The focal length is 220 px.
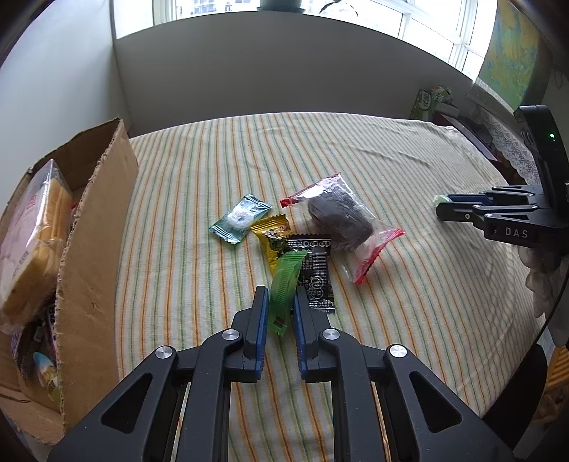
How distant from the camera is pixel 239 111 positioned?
2.004ft

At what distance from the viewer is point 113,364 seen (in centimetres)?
8.3

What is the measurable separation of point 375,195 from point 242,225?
0.401 feet

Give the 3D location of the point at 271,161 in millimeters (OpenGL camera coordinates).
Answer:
(-9, 71, -202)

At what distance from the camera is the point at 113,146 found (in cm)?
12.0

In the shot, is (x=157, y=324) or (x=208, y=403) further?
(x=157, y=324)

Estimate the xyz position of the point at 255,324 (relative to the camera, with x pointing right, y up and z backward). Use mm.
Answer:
(-10, -36, -82)

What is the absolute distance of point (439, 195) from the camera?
183 mm

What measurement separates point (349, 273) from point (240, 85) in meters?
0.65

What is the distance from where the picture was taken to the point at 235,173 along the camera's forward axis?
0.622ft

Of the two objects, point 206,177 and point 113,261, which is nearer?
point 113,261

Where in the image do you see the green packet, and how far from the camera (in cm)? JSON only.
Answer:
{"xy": [283, 284], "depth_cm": 10.9}

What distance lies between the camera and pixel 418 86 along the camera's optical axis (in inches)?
24.05

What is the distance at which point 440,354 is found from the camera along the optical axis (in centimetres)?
10.3

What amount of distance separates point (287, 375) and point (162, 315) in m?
0.08

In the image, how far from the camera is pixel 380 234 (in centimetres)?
13.2

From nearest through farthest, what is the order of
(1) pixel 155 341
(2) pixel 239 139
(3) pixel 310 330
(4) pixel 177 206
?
(3) pixel 310 330 < (1) pixel 155 341 < (4) pixel 177 206 < (2) pixel 239 139

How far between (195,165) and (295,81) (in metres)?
0.57
